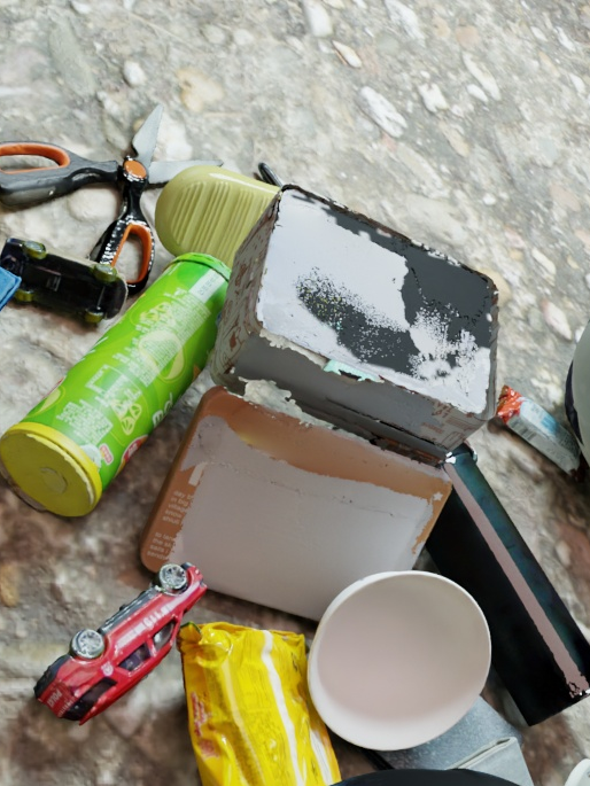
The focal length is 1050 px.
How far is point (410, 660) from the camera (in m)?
0.642
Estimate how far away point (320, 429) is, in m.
0.627
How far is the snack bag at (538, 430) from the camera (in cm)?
91.0
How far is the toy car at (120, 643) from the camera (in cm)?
62.3
